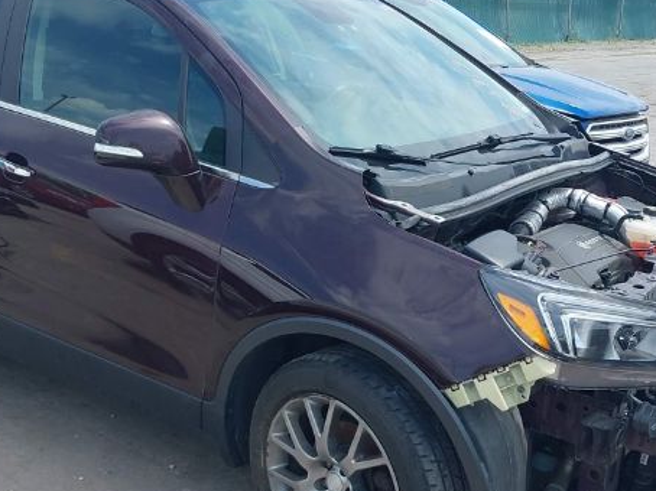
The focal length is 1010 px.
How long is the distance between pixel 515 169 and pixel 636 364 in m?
1.06

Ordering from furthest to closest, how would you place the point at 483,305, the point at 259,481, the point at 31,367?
the point at 31,367, the point at 259,481, the point at 483,305

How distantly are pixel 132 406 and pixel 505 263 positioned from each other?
5.07 feet

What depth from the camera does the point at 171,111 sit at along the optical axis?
11.4 feet

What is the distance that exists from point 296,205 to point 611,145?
5280mm

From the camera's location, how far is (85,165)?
3.57 meters

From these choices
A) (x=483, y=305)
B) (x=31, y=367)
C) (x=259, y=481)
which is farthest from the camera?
(x=31, y=367)

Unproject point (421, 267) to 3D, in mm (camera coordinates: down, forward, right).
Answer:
(65, 2902, 267)

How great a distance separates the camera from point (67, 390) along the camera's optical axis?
4628 mm

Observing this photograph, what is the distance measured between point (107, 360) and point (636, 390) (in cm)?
186

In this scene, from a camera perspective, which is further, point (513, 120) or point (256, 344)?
point (513, 120)

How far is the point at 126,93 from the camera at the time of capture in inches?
142

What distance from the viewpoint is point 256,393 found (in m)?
3.42

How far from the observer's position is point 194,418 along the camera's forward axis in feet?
11.4

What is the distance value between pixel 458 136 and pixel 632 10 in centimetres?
3188

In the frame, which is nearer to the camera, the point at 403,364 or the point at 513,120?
the point at 403,364

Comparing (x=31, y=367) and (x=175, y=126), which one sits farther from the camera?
(x=31, y=367)

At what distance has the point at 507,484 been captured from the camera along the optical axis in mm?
2848

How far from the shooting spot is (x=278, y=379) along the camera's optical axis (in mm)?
3176

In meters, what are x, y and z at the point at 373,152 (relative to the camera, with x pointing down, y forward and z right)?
(-0.30, 3.28, 0.15)

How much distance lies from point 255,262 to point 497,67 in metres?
5.43

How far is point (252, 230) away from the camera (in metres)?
3.19

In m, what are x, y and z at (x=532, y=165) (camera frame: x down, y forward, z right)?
(-0.29, 3.74, 0.75)
